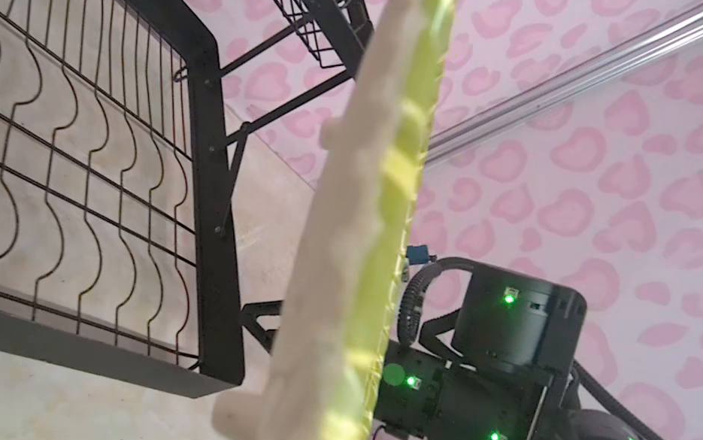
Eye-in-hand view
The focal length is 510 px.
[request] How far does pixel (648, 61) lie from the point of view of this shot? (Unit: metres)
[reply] 0.887 metres
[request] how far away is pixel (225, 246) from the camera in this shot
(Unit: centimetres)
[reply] 48.6 centimetres
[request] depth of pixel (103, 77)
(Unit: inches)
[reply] 19.0 inches
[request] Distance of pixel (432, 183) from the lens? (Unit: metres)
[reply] 0.965 metres
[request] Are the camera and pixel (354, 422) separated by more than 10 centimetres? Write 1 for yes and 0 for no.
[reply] 0
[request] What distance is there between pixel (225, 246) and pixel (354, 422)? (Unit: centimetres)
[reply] 43.5 centimetres
